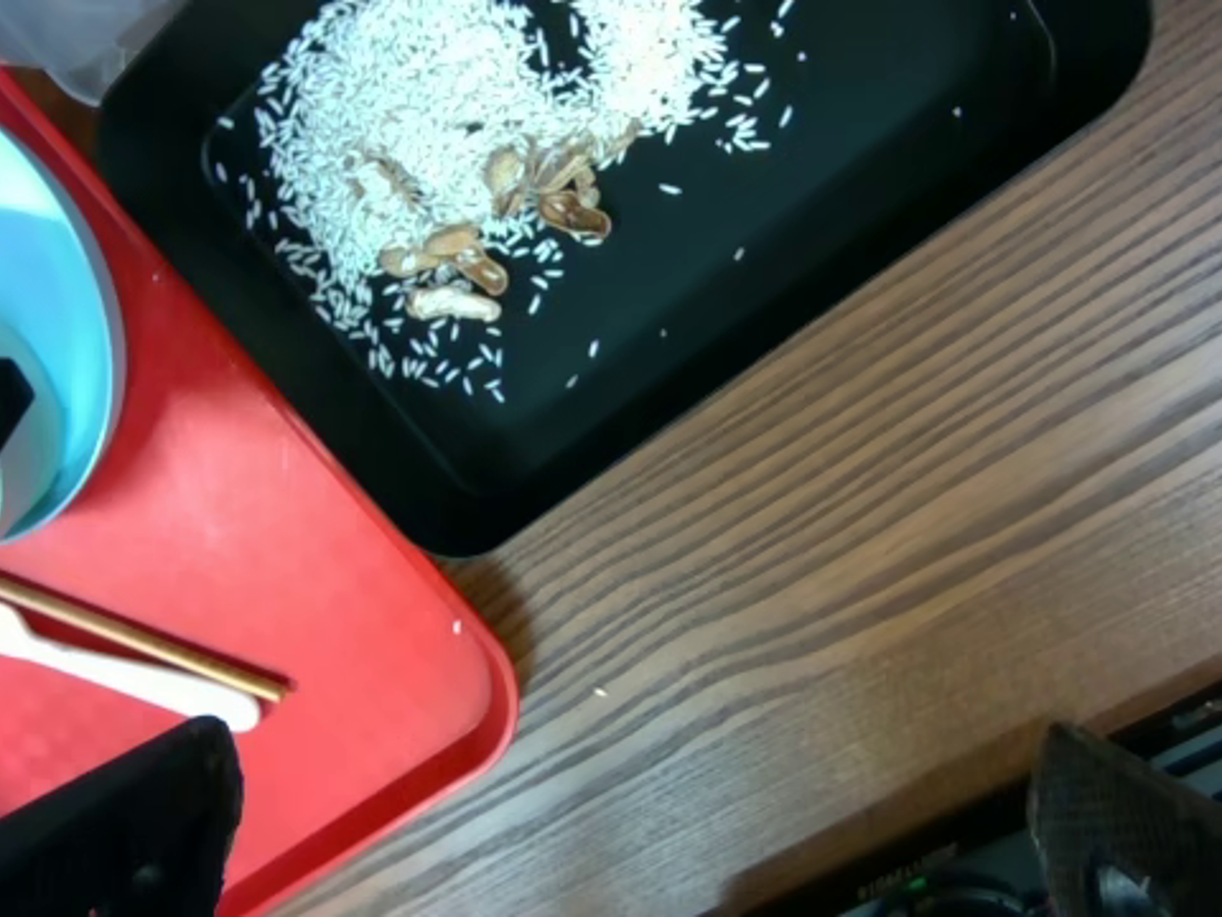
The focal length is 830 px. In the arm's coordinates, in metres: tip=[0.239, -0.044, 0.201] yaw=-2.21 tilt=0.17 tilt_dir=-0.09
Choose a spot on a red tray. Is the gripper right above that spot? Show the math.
Red tray: at (220, 538)
Where the gripper would land: (686, 409)
Gap right in the picture ≈ -0.190 m
Gap up in the picture ≈ -0.068 m
Picture right, in the arm's axes = (cos(yaw), sin(yaw)) = (cos(-2.21), sin(-2.21)) = (-0.597, -0.803)
Picture up, in the arm's axes = (-sin(yaw), cos(yaw)) = (0.803, -0.597)
Move = gap right × picture right + gap up × picture up = -0.190 × (-0.597, -0.803) + (-0.068) × (0.803, -0.597) = (0.059, 0.193) m
Goal = tip + move = (0.239, -0.044) + (0.059, 0.193) = (0.298, 0.149) m
Distance to move = √(0.059² + 0.193²) = 0.202 m
Lined up (within 0.02 m)? 0.202 ≥ 0.02, so no
